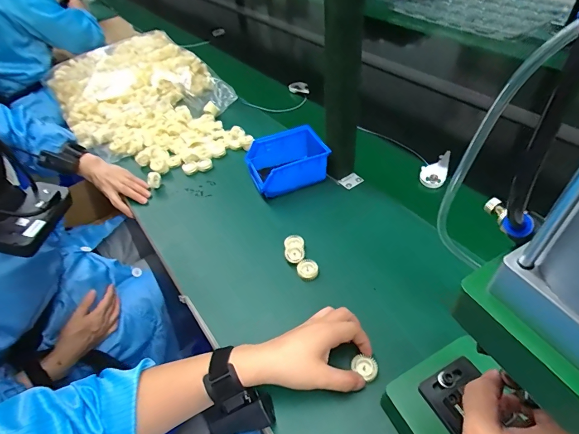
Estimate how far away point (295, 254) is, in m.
0.555
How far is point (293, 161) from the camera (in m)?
0.638
